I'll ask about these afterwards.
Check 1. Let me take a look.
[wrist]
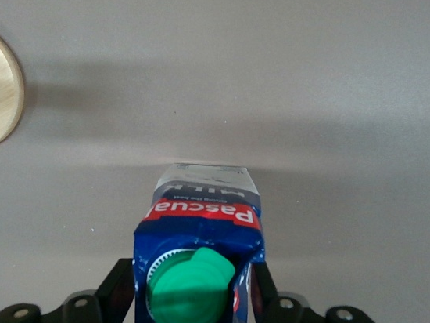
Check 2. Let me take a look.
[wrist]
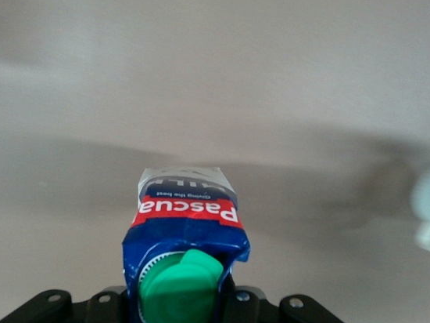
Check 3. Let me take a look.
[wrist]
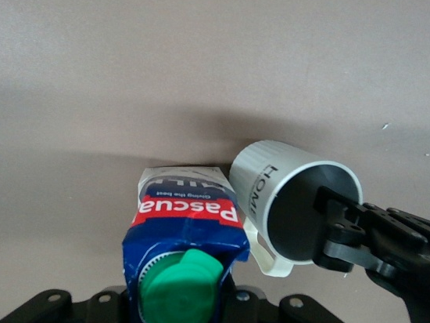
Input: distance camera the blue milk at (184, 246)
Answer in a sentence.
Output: The estimated depth of the blue milk at (184, 246) from the camera is 114 millimeters.
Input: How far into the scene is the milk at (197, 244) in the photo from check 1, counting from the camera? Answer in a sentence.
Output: By my estimate, the milk at (197, 244) in the photo from check 1 is 116 millimeters from the camera.
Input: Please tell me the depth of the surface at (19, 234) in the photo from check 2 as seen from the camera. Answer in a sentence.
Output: Along the camera's viewing axis, the surface at (19, 234) in the photo from check 2 is 393 millimeters out.
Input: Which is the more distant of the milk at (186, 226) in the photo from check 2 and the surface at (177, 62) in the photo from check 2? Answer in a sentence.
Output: Of the milk at (186, 226) in the photo from check 2 and the surface at (177, 62) in the photo from check 2, the camera is farther from the surface at (177, 62) in the photo from check 2.
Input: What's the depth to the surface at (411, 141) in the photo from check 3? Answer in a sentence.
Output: The z-distance from the camera to the surface at (411, 141) in the photo from check 3 is 336 millimeters.
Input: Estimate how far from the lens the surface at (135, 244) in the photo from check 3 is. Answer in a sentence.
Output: The camera is separated from the surface at (135, 244) in the photo from check 3 by 112 millimeters.
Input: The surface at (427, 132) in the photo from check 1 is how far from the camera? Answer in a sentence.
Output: The depth of the surface at (427, 132) in the photo from check 1 is 296 millimeters.
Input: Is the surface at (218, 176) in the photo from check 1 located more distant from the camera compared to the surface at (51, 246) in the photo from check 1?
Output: No.
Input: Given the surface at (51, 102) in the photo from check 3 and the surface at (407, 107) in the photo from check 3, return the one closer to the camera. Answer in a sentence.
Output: Checking the surface at (51, 102) in the photo from check 3 against the surface at (407, 107) in the photo from check 3, the one with less depth is the surface at (51, 102) in the photo from check 3.
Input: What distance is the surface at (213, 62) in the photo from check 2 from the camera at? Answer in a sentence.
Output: Along the camera's viewing axis, the surface at (213, 62) in the photo from check 2 is 365 millimeters out.
